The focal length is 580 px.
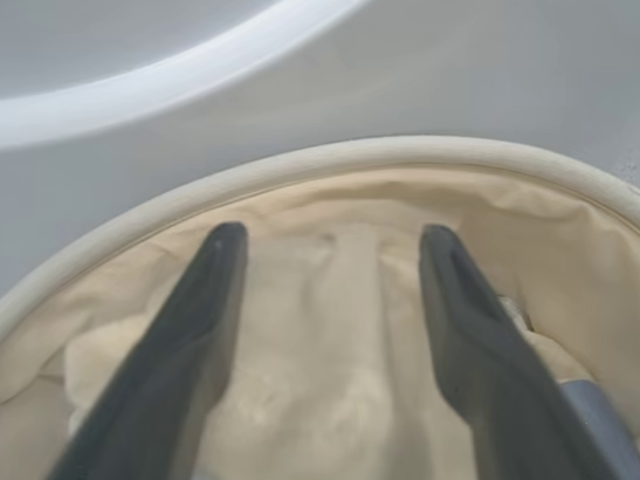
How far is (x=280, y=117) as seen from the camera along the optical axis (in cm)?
25.3

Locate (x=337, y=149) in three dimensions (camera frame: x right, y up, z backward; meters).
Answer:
(0.008, 0.042, -0.263)

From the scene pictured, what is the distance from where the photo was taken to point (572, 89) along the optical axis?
27.3cm

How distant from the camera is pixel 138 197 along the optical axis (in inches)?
11.30

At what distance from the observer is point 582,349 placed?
0.946 ft

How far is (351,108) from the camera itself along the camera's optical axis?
25.5 centimetres

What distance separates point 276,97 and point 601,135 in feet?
0.64

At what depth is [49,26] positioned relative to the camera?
0.22 meters

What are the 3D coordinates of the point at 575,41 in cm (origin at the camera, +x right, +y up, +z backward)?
(11.5, 8.9, -24.3)

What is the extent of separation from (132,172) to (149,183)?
1.1cm

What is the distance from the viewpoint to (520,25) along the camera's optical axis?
0.751ft

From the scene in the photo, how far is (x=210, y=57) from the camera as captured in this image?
23.5cm

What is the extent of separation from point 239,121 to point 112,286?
0.09 m

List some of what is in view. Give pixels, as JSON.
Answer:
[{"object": "cream cloth", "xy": [331, 425]}]

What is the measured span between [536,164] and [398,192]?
0.217 ft
